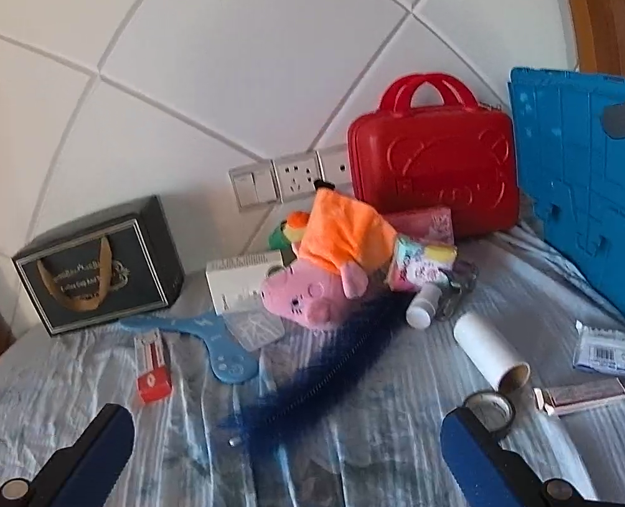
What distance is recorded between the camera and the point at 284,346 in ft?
1.55

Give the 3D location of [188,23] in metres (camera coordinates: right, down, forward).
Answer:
(-0.203, -0.408, 0.556)

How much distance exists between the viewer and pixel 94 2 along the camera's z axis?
492 millimetres

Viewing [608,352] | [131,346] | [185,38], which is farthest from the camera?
[185,38]

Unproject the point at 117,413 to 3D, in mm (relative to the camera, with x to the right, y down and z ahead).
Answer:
(-56, 46, 93)

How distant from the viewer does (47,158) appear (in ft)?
1.89

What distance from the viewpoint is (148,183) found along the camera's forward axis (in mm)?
647

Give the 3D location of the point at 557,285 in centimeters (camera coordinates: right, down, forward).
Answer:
(34.8, 3.5, 46.1)

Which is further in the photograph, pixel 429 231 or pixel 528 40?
pixel 528 40

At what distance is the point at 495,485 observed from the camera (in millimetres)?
72

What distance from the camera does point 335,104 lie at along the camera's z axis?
668mm

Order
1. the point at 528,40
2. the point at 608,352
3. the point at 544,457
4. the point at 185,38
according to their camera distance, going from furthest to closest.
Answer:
the point at 528,40 > the point at 185,38 > the point at 608,352 > the point at 544,457

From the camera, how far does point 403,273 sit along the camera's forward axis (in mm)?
495

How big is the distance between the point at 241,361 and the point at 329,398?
0.13 metres

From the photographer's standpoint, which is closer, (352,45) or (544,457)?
(544,457)

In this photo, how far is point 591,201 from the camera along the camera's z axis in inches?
14.93

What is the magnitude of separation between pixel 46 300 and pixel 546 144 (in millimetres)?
837

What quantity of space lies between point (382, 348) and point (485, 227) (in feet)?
1.09

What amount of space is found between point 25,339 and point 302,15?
0.82 meters

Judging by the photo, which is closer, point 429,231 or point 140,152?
point 429,231

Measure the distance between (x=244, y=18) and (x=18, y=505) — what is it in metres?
0.70

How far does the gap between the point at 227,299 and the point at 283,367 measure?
15.2cm

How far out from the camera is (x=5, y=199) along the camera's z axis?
22.68 inches
